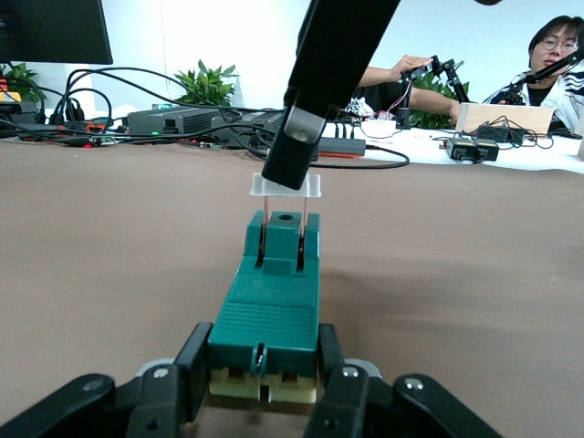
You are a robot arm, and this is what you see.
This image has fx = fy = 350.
The distance from the camera to pixel 454,223 comes out to 35 centimetres.
From where the picture was taken, pixel 9,256 is about 25 centimetres away.
In camera coordinates, pixel 455,145 has a depth of 71 centimetres.
Depth-wise, pixel 157,143 exceeds pixel 365,29 by 53 centimetres.
The camera is separated from pixel 186,294 by 22 centimetres.
